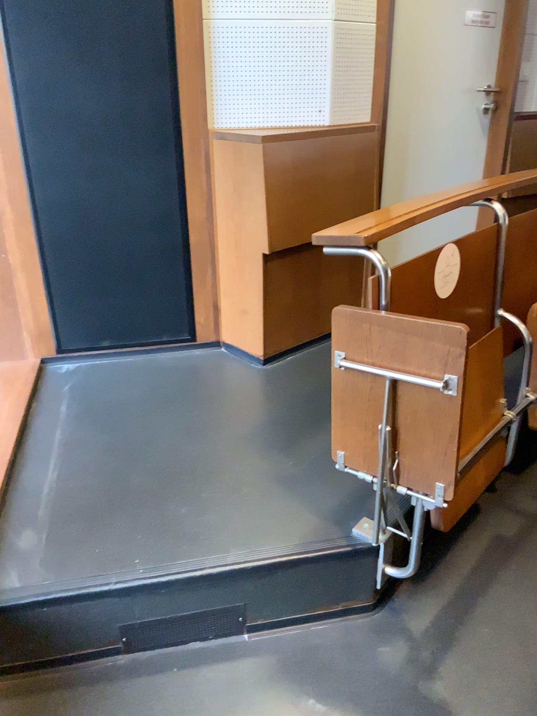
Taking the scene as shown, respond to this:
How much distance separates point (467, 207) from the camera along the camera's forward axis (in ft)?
5.72

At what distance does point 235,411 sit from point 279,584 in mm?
738

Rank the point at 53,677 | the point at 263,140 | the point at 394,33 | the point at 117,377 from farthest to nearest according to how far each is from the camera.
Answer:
the point at 394,33 → the point at 117,377 → the point at 263,140 → the point at 53,677

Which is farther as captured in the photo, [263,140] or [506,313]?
[263,140]

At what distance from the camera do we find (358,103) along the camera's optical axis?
7.94 ft

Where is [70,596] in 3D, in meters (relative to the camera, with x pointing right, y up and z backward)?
(-0.46, -0.57, -1.38)

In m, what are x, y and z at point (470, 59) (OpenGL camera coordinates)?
(0.96, 1.38, -2.84)

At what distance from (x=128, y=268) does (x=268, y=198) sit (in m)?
0.64

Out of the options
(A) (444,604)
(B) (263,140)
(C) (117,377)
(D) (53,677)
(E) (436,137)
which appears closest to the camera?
(D) (53,677)

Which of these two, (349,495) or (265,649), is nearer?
(265,649)

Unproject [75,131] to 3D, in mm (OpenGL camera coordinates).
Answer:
(-689, 785, -2152)

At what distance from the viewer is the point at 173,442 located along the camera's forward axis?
1.95m

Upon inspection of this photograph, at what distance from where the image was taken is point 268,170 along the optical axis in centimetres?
215

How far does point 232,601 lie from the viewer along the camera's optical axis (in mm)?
1503

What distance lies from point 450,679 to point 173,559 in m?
0.72

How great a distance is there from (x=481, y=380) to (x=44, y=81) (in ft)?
5.71

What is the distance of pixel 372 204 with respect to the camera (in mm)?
2631

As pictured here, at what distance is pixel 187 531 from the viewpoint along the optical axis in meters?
1.55

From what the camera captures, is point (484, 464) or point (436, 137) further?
point (436, 137)

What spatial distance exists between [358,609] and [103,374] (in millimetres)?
1336

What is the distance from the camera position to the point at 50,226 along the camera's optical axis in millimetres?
2264

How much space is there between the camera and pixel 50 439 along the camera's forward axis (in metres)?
1.96

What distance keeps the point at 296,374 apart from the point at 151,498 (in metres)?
0.87
